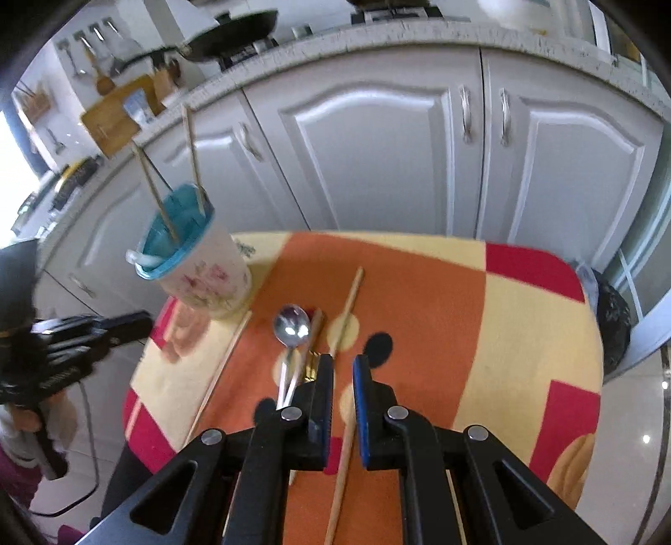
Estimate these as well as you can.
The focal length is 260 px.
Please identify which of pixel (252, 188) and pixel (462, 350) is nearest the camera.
pixel (462, 350)

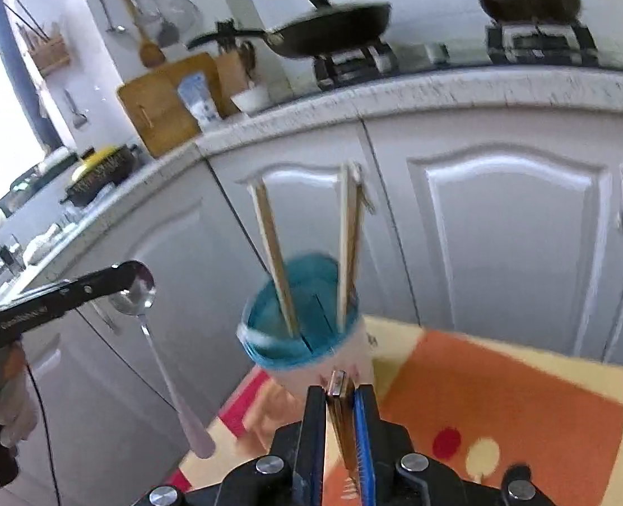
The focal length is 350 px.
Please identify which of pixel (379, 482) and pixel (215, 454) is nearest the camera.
pixel (379, 482)

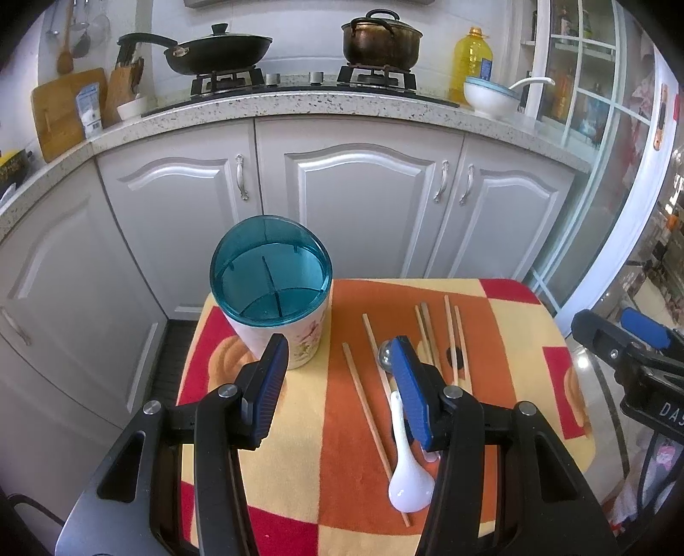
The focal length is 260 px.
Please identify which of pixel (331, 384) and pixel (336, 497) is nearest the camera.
pixel (336, 497)

